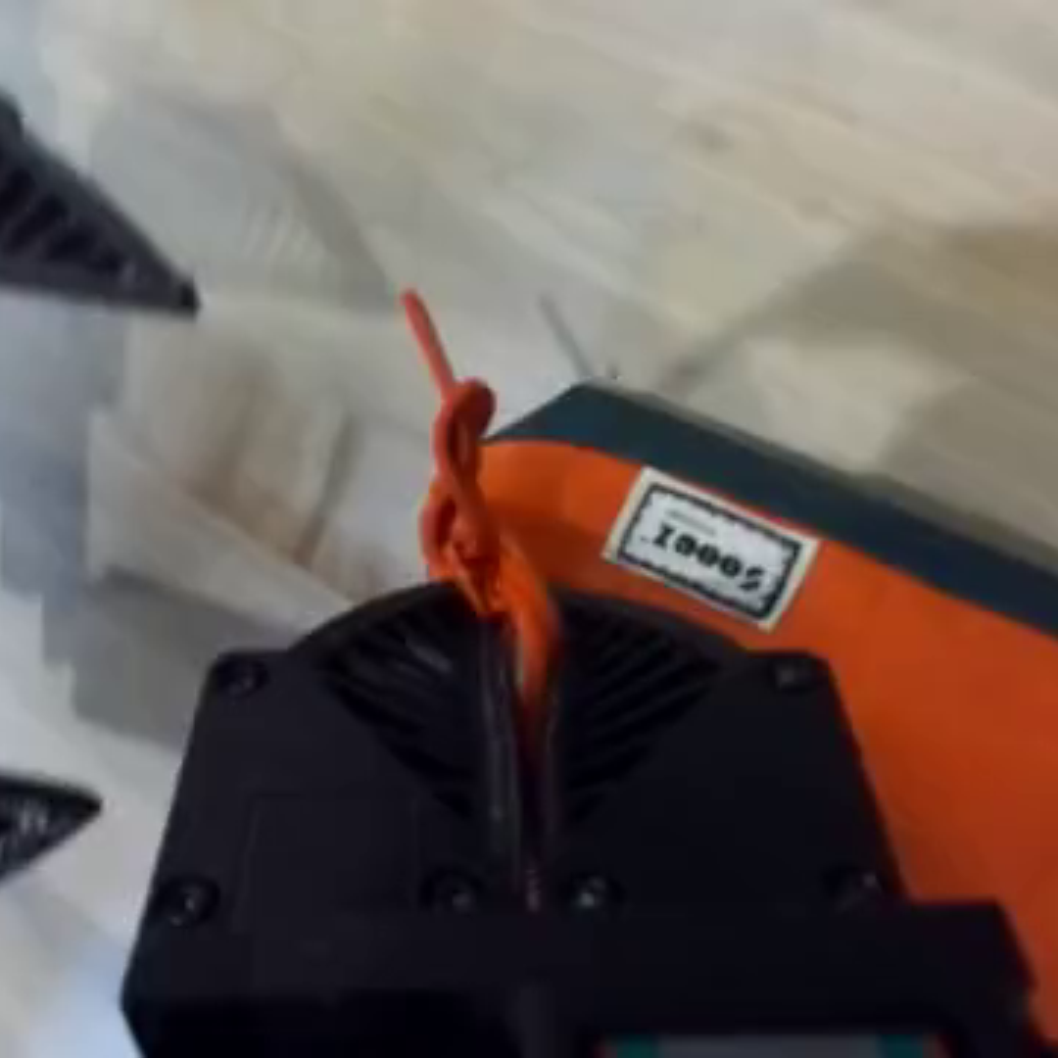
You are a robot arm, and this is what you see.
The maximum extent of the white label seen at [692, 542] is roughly 0.03 m.
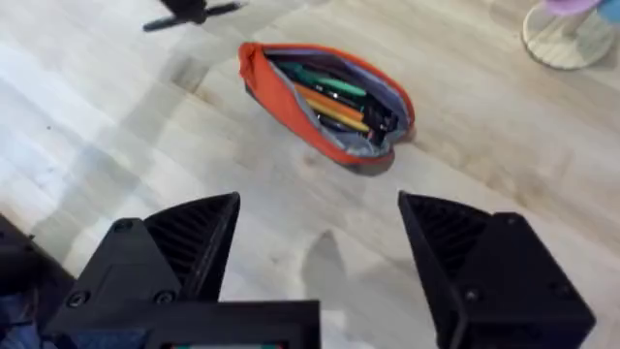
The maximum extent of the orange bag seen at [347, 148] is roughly 0.19 m.
